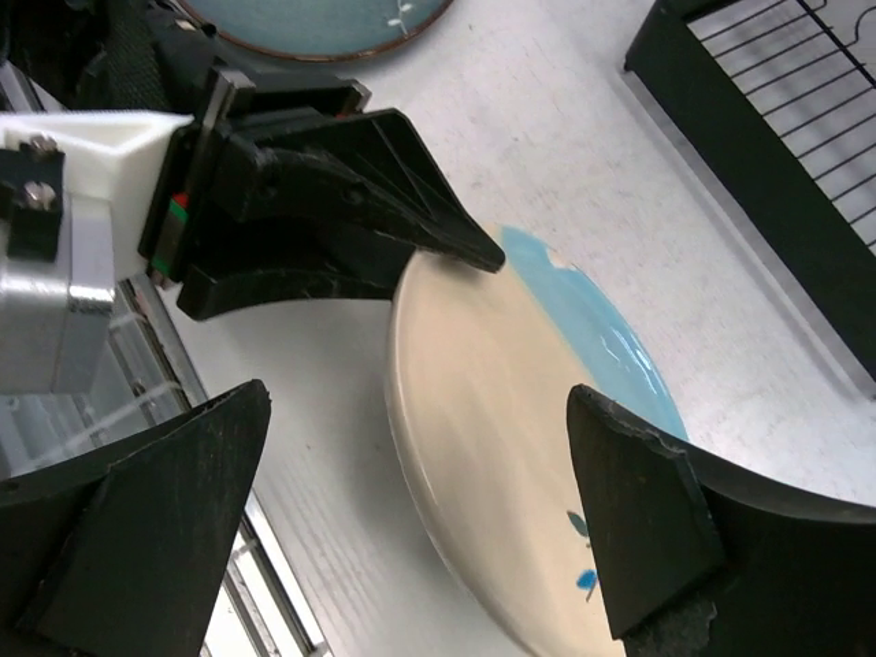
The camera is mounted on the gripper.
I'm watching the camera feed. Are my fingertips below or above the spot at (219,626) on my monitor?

above

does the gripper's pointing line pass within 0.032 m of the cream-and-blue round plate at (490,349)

no

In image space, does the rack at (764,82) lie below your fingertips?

no

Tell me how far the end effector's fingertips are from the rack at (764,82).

about 0.391 m

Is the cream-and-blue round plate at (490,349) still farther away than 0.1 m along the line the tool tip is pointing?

no

